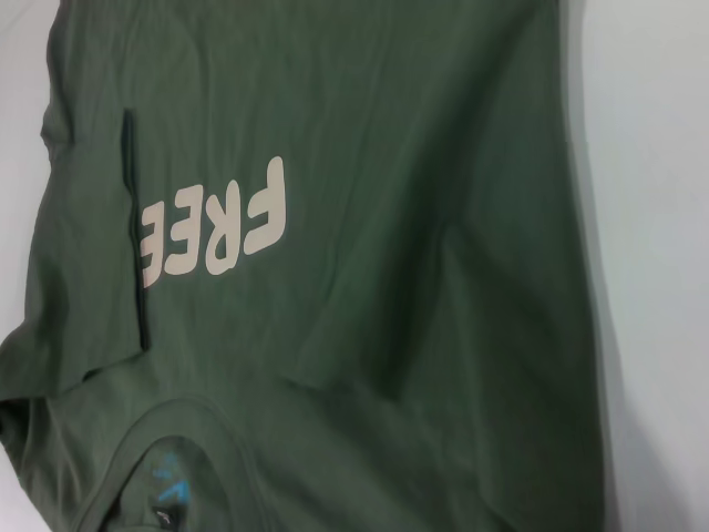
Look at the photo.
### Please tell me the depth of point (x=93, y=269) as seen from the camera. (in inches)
18.8 in.

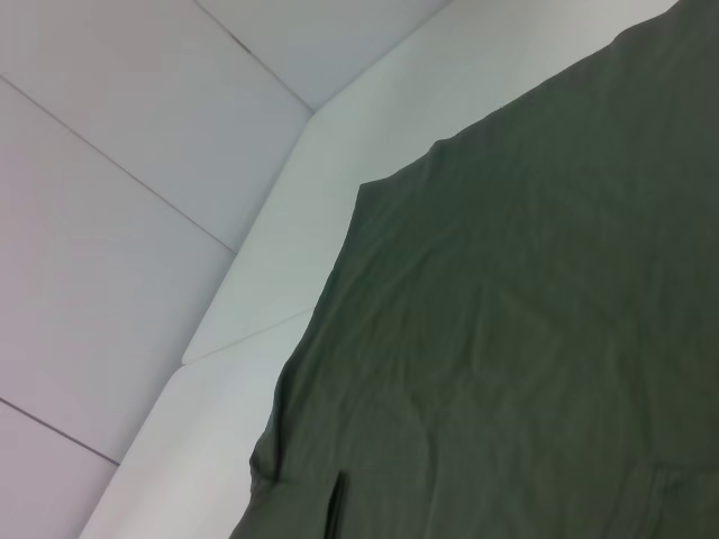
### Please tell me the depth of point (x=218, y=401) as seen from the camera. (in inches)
31.4 in.

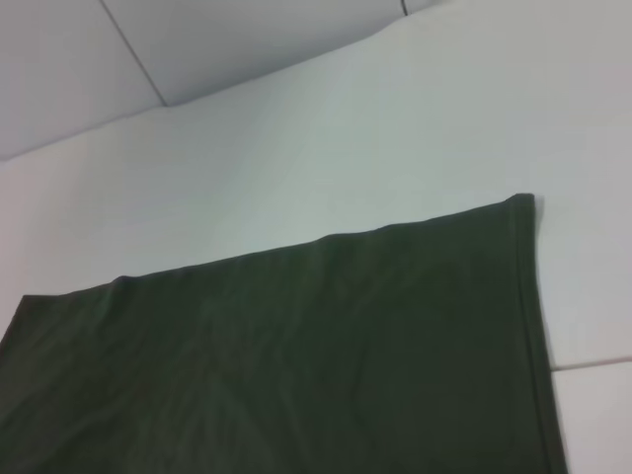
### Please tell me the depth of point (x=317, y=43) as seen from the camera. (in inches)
32.9 in.

